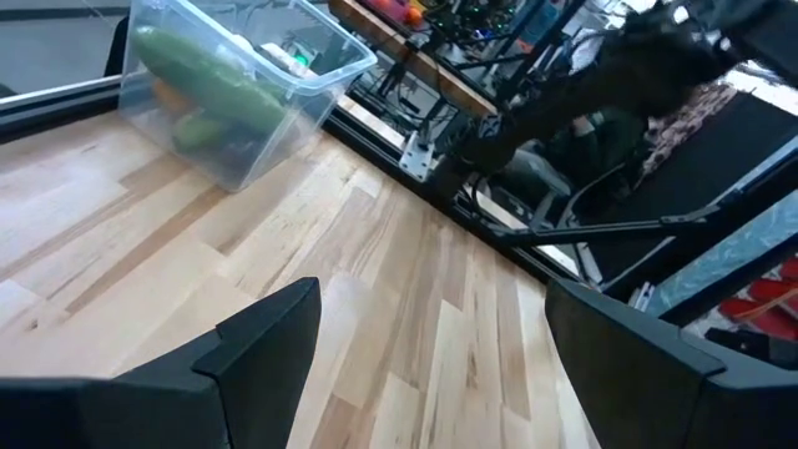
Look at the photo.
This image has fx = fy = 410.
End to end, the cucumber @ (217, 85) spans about 15.3 cm.
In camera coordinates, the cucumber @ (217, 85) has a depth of 36.2 cm.
